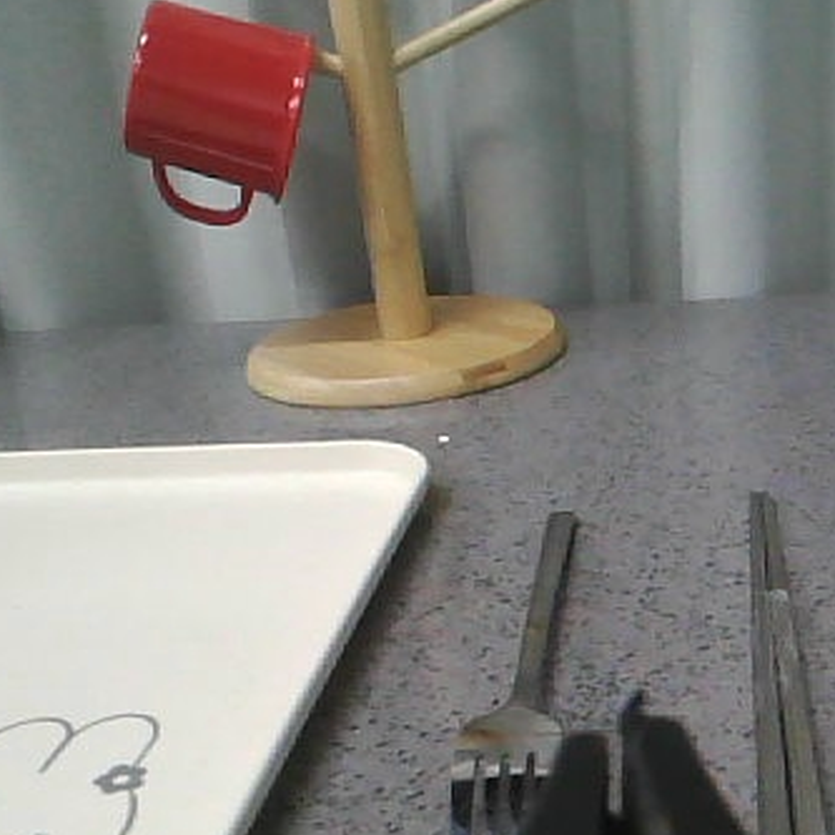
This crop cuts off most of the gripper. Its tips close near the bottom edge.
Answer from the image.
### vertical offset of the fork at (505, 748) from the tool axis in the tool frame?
3.1 inches down.

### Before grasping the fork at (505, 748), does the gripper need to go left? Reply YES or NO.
YES.

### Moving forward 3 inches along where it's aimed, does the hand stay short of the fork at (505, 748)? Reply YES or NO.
YES.

